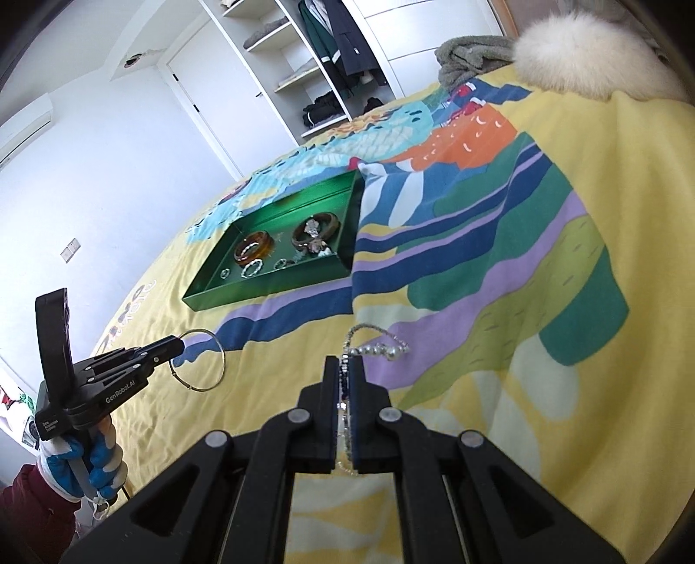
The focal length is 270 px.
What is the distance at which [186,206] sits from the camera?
1986 mm

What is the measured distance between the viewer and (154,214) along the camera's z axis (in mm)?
1708

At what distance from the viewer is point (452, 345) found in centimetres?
17.3

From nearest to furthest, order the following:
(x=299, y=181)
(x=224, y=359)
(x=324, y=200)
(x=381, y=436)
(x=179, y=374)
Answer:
(x=381, y=436), (x=224, y=359), (x=179, y=374), (x=324, y=200), (x=299, y=181)

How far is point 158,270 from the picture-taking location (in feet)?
2.650

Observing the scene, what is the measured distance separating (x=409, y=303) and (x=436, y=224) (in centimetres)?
9.9

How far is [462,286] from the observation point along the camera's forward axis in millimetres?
198

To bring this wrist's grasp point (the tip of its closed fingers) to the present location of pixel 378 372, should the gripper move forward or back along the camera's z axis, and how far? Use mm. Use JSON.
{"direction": "forward", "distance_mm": 55}

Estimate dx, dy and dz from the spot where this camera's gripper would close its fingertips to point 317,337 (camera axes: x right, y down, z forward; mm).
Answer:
(-26, 6, 117)

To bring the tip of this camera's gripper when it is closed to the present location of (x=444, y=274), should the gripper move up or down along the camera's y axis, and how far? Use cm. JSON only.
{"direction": "up", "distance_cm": 5.1}

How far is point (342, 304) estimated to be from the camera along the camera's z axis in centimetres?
26.1

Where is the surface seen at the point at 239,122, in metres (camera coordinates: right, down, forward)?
(-0.968, -1.577, 1.978)

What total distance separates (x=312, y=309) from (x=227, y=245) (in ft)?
1.084

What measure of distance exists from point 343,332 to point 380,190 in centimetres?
19.4

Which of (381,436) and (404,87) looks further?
(404,87)

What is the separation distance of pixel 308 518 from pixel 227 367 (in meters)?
0.199

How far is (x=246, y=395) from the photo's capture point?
0.788 feet

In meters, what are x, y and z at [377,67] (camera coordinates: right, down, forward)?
(0.183, -1.239, 1.070)

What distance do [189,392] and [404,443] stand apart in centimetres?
32.0

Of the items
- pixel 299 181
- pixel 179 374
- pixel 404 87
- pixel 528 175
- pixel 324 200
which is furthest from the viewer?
pixel 404 87

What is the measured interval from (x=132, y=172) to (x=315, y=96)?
1607 millimetres

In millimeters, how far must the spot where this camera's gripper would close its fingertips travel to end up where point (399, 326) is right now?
83

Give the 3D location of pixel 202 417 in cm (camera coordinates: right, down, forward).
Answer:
(-16.0, 14.2, 24.7)

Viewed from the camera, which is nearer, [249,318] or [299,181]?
[249,318]

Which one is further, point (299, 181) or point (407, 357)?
point (299, 181)

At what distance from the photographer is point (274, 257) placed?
15.46 inches

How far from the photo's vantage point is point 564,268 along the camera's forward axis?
115 mm
